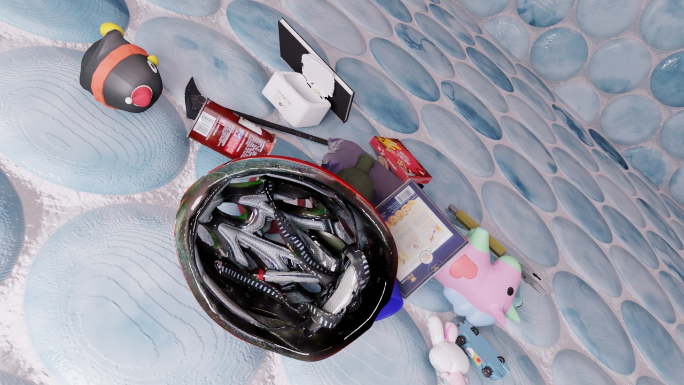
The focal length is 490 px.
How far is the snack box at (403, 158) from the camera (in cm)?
107.0
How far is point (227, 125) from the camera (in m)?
0.73
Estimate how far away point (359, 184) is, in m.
0.73
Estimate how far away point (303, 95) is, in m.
0.89
